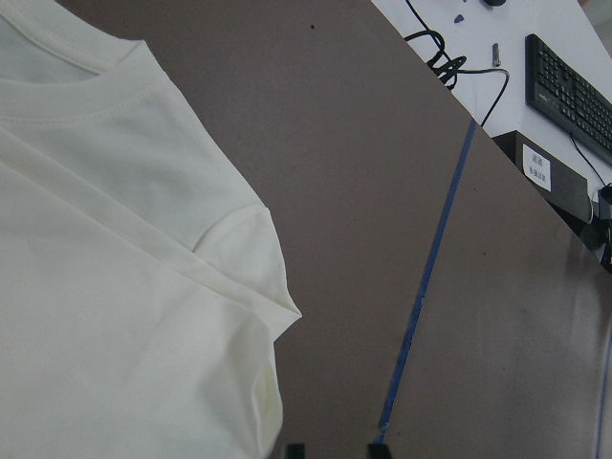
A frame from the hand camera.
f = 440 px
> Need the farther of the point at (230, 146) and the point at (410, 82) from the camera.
the point at (410, 82)
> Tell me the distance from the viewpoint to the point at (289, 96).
354 mm
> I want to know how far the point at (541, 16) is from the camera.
896 mm
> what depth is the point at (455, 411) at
422 mm
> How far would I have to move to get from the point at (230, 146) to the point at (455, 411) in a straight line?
321 mm
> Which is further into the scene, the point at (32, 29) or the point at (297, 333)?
the point at (297, 333)
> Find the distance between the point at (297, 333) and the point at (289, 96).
185 mm
